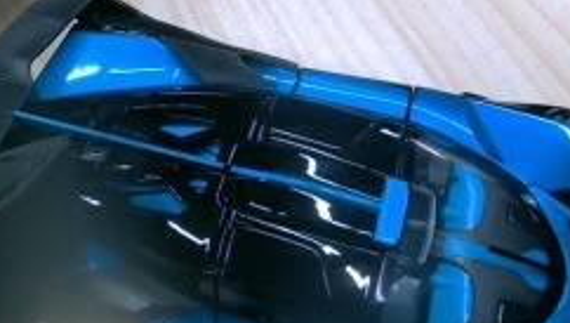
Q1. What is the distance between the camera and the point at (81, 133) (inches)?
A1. 3.9

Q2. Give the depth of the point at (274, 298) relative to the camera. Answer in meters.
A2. 0.087

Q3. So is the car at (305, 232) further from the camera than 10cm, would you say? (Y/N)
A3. N

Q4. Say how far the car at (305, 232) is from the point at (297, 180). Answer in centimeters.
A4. 0.9

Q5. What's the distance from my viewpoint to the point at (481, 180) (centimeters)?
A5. 9.6

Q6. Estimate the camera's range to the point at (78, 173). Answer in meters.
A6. 0.095

